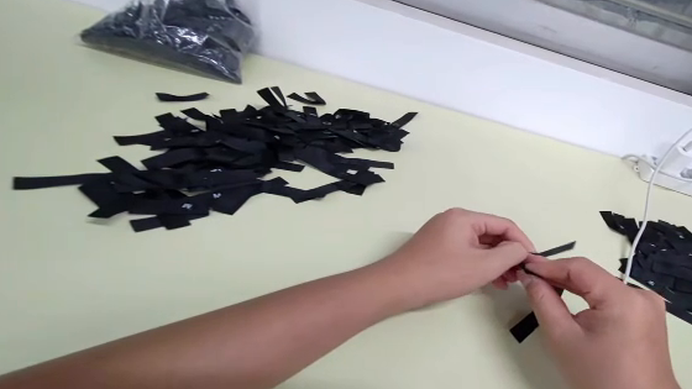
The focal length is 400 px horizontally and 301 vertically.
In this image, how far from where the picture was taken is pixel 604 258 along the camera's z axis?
14.05 inches

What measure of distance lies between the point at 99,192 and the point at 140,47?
290mm

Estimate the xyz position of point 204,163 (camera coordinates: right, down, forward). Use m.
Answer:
(-0.114, -0.037, 0.405)

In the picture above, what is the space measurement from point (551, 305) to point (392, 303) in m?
0.104

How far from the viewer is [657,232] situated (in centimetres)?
37.1

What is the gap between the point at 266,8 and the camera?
1.957 ft

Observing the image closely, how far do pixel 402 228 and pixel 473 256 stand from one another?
0.127 m

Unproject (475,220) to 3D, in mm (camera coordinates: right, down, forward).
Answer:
(93, 26, 282)

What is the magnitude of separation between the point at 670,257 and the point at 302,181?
39.6 cm

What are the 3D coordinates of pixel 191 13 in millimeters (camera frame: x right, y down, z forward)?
(-173, -288, 547)

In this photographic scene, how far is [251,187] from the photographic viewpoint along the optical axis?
1.304 feet

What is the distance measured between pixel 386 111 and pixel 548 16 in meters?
0.344

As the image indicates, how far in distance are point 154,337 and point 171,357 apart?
17 mm

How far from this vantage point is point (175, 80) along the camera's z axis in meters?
0.556

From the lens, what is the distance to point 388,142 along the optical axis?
1.592ft

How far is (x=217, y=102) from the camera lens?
522mm

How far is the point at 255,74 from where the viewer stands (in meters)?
0.594

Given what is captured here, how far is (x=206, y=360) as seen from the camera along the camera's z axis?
0.710 ft
